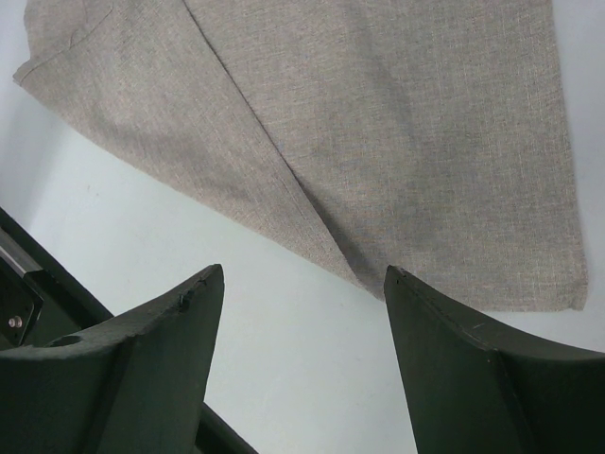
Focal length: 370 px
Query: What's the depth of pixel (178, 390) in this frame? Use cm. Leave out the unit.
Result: 10.1
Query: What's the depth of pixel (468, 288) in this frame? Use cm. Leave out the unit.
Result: 26.5
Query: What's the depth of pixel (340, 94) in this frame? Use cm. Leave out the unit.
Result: 29.2
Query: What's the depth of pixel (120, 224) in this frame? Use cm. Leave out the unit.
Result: 38.2
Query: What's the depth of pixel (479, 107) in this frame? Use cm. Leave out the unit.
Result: 25.7
